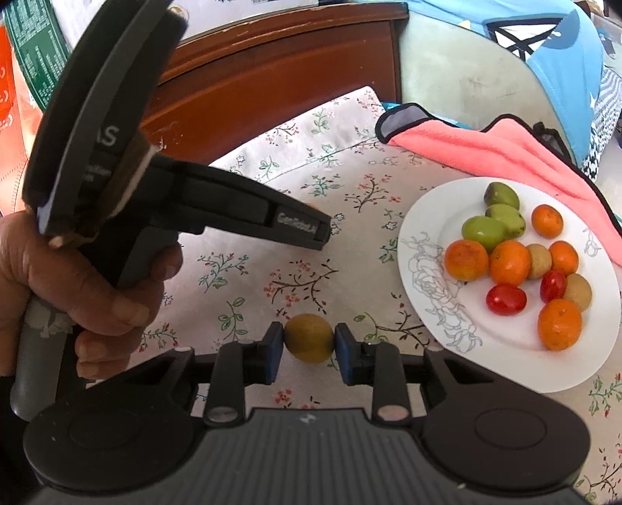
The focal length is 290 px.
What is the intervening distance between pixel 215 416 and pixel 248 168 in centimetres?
30.3

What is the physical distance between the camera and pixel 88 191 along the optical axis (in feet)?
0.21

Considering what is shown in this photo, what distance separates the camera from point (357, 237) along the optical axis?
234 millimetres

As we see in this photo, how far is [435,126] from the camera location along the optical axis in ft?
0.87

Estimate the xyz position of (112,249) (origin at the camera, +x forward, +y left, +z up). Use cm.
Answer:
(10.1, 8.1, 0.5)

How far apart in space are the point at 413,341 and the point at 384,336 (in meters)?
0.02

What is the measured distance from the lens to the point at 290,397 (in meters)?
0.16

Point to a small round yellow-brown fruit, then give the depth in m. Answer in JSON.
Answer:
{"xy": [309, 337], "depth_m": 0.126}

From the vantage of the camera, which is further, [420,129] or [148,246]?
[420,129]

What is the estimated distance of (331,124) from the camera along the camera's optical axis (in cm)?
33.9

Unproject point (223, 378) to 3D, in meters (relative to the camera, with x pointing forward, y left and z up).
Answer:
(0.070, 0.022, -0.031)

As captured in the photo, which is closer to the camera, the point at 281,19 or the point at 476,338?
the point at 476,338

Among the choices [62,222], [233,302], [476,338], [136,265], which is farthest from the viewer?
[233,302]

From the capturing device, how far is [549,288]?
0.14 meters

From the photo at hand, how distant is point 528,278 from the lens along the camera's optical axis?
16.2cm

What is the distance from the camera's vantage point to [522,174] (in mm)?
229

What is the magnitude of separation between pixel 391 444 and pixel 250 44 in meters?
0.34

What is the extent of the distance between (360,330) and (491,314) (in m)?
0.09
